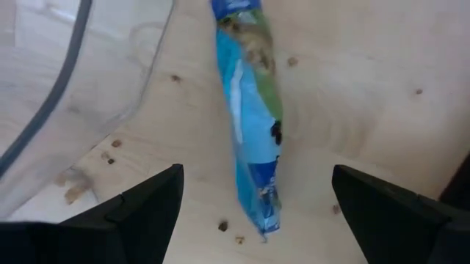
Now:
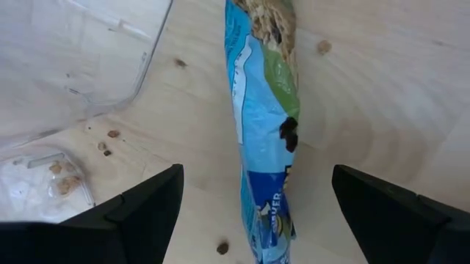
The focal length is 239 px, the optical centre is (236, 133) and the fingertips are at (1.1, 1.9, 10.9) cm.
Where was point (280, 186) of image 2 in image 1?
[273, 171]
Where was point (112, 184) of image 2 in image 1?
[117, 188]
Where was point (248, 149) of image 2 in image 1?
[248, 146]
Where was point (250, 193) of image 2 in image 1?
[250, 179]
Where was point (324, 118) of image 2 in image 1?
[297, 115]
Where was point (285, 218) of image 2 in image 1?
[277, 194]
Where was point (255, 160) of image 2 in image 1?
[253, 154]
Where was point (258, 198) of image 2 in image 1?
[259, 182]
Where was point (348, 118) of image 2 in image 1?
[313, 113]
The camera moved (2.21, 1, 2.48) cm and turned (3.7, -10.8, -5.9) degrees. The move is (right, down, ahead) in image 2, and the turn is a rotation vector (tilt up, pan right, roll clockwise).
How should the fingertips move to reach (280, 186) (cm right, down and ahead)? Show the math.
Same point in image 1: (273, 171)
Lens distortion: small
Without the rotation = (273, 171) rotated by (-3.7, 10.8, 5.9) degrees = (317, 196)
Parallax in x = 317 − 280 = 37 px
Pixels from centre = 317 − 236 = 81 px
Depth = (focal length × move right − pixels from centre × move ahead) / parallax = (239 × 2.21 − 81 × 2.48) / 37 = (528.19 − 200.88) / 37 = 327.31 / 37 = 8.8 cm
Right of the camera = (x − centre x) × depth / focal length = (280 − 236) × 8.8 / 239 = 1.6 cm
Down from the camera = (y − centre y) × depth / focal length = (186 − 133) × 8.8 / 239 = 2.0 cm
Offset = (right, down, depth) − fingertips = (1.6, 2.0, 8.8) − (1.1, 1.9, 10.9) = (0.5, 0.1, -2.1) cm
If I closed now, would that point be between the fingertips? yes
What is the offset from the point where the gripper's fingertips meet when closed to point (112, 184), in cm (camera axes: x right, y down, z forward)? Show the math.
Same point in image 1: (117, 188)
Lens distortion: small
Without the rotation = (117, 188) rotated by (-3.7, 10.8, 5.9) degrees = (162, 190)
Parallax in x = 162 − 112 = 50 px
Pixels from centre = 162 − 236 = -74 px
Depth = (focal length × move right − pixels from centre × move ahead) / parallax = (239 × 2.21 − (-74) × 2.48) / 50 = (528.19 − (-183.52)) / 50 = 711.71 / 50 = 14.2 cm
Right of the camera = (x − centre x) × depth / focal length = (112 − 236) × 14.2 / 239 = -7.4 cm
Down from the camera = (y − centre y) × depth / focal length = (184 − 133) × 14.2 / 239 = 3.0 cm
Offset = (right, down, depth) − fingertips = (-7.4, 3.0, 14.2) − (1.1, 1.9, 10.9) = (-8.5, 1.1, 3.3) cm
If I closed now, would that point be between the fingertips? no
